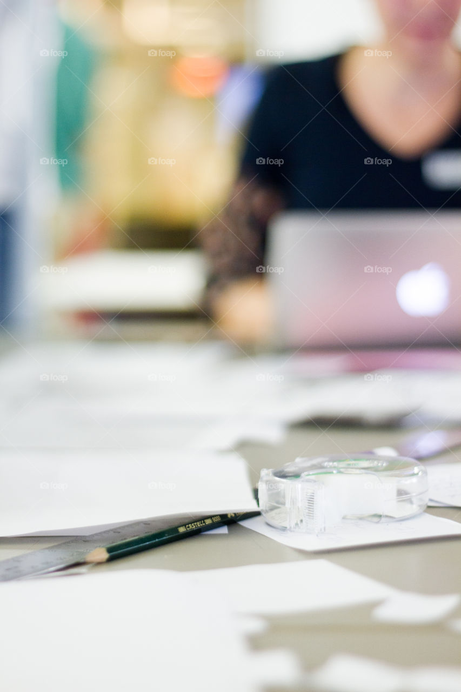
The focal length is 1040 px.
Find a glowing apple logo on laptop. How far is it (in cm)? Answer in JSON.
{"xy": [424, 291], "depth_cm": 89.3}
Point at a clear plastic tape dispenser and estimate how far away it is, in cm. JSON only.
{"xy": [341, 491], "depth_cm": 60.0}
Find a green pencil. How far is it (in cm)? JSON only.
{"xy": [163, 537], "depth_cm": 57.2}
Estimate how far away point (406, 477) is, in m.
0.605
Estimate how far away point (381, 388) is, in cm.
94.5
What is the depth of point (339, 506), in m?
0.598
